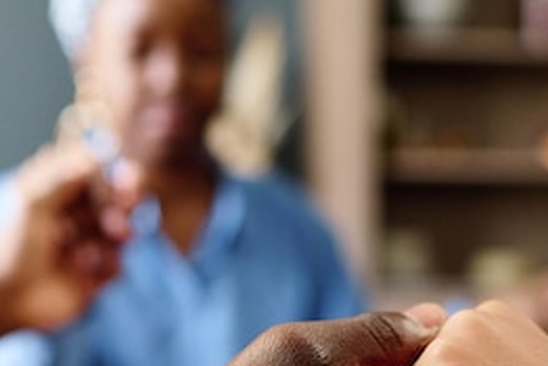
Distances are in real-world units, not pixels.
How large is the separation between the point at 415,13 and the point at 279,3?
456 mm

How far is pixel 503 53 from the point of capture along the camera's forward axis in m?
3.25

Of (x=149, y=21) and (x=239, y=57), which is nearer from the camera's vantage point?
(x=149, y=21)

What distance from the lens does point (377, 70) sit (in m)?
3.03

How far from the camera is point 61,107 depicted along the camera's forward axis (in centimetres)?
287

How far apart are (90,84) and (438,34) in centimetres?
184

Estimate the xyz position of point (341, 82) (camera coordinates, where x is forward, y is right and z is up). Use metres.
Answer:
(2.96, 0.20, 0.30)

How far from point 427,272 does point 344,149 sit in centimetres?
62

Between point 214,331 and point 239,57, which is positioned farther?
point 239,57

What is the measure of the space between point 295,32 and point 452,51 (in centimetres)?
52

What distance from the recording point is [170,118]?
151 centimetres

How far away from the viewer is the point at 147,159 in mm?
1583

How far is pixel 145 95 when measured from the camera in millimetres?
1501

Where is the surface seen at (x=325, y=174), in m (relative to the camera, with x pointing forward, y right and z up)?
(3.00, 0.15, 0.02)

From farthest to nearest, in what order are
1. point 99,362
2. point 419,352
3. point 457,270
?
point 457,270
point 99,362
point 419,352

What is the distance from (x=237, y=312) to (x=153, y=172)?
0.28m

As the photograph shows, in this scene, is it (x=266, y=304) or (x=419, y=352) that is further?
(x=266, y=304)

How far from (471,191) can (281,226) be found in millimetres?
1907

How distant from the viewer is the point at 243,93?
9.25 feet

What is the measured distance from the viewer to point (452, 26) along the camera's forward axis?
10.8ft

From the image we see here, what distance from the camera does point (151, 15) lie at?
147 cm

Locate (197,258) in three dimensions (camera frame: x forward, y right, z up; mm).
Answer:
(1612, -129, -127)

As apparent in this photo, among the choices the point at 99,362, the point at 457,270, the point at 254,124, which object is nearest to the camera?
the point at 99,362
